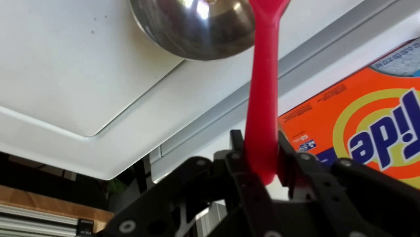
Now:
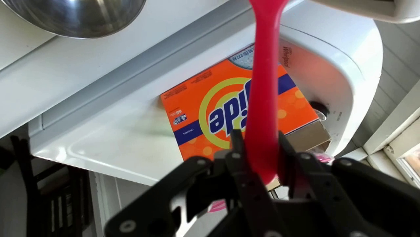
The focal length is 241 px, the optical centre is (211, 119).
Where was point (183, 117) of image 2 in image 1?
[311, 144]
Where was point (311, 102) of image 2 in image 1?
out of view
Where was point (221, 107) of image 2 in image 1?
[367, 130]
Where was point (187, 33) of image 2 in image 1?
[310, 42]
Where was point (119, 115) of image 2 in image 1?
hidden
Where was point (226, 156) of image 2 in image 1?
on the gripper
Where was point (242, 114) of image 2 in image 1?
[405, 139]
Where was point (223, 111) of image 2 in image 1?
[371, 136]
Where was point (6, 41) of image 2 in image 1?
[138, 74]
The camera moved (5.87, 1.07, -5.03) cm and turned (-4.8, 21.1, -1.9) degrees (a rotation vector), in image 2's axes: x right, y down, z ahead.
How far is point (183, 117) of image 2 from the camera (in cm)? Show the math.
Same point in image 1: (311, 144)
Lens distortion: small
Without the rotation = (311, 144) rotated by (4.8, -21.1, 1.9) degrees = (216, 124)
Disparity in x = 216 - 183 = 33 px
Pixels from centre = 216 - 211 = 5 px
Depth = (focal length · move right - pixels from centre · move ahead) / disparity = (241 · 5.87 - 5 · (-5.03)) / 33 = (1414.67 - (-25.15)) / 33 = 1439.82 / 33 = 43.6 cm
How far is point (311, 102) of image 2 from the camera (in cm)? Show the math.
Same point in image 1: out of view, so can't triangulate
Estimated depth ≈ 53.4 cm
